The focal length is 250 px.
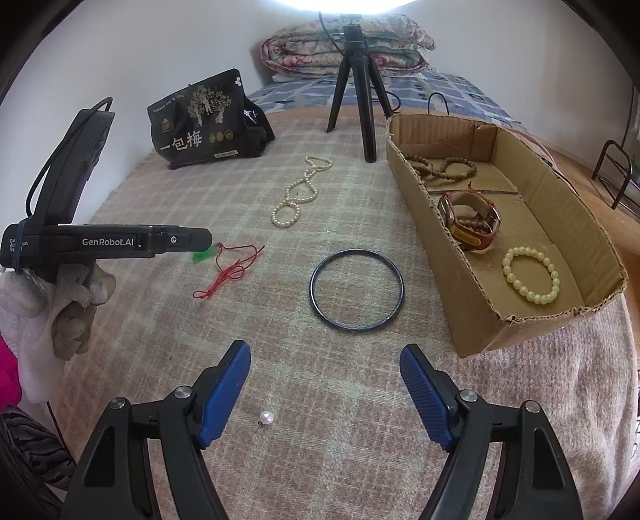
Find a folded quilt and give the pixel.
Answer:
(304, 51)

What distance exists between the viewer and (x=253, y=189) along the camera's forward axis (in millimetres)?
281

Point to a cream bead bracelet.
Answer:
[532, 274]

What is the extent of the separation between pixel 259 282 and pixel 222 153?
0.904 ft

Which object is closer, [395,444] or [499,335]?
[499,335]

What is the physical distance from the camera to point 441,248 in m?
0.138

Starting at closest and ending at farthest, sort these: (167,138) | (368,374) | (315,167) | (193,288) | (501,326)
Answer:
(501,326) → (368,374) → (193,288) → (315,167) → (167,138)

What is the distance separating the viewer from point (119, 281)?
23.2cm

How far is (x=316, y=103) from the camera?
1.725 feet

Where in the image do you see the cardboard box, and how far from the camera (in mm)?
(439, 256), 148 mm

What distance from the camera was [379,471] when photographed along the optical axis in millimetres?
108

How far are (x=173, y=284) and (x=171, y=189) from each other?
222 millimetres

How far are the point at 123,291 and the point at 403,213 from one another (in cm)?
32.0

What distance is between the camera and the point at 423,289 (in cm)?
17.3

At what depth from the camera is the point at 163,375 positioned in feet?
0.522

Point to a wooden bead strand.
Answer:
(439,166)

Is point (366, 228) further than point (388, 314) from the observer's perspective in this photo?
Yes

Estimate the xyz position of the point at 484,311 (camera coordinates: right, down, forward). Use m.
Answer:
(0.077, 0.016, 0.098)

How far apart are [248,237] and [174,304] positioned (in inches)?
3.82

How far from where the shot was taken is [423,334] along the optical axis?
0.154 metres

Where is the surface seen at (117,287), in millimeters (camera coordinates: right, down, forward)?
(-254, 12, 227)

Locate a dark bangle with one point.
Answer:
(356, 295)

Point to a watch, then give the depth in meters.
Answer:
(472, 221), 0.192 meters
